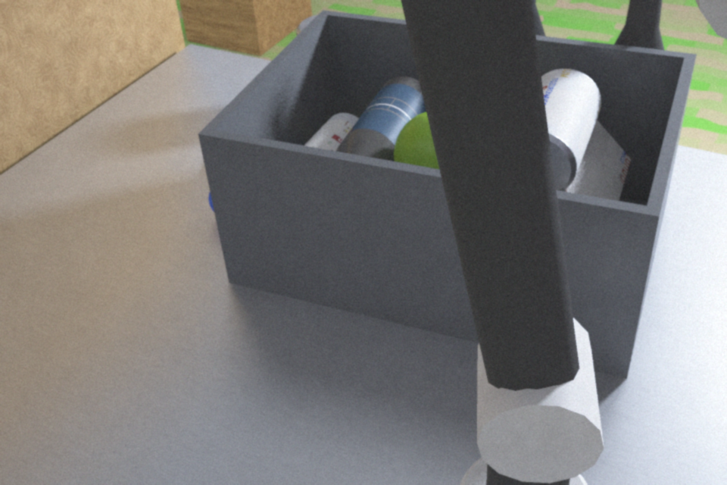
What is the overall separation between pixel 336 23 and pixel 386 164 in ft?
0.95

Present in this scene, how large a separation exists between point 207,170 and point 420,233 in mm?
199

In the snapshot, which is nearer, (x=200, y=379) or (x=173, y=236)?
(x=200, y=379)

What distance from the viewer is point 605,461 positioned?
25.72 inches

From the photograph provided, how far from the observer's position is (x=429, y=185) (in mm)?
672

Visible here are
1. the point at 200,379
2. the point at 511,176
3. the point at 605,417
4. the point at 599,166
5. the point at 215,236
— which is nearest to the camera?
the point at 511,176

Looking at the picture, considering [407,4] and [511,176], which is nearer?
[407,4]

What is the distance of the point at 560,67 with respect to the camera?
2.765 ft

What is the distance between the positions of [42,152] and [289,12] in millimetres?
1752

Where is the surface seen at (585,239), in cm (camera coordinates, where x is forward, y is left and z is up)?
(64.6, -16.7, 0.2)

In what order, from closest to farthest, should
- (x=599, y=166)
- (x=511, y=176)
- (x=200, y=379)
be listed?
1. (x=511, y=176)
2. (x=200, y=379)
3. (x=599, y=166)

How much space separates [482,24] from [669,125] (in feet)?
1.33

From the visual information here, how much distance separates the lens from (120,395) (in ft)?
2.41

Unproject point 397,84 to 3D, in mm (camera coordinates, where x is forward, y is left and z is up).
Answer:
(847, -33, 156)

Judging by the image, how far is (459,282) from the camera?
0.72 m

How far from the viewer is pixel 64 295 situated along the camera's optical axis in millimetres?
839

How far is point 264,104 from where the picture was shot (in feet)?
2.67

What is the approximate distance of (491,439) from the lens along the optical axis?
0.49 m

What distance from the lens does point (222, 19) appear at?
2.59 m

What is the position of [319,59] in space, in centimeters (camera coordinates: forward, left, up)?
(91.2, 4.6, 19.4)

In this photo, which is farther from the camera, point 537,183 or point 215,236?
point 215,236

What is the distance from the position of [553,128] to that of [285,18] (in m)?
2.08

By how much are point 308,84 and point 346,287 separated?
241mm
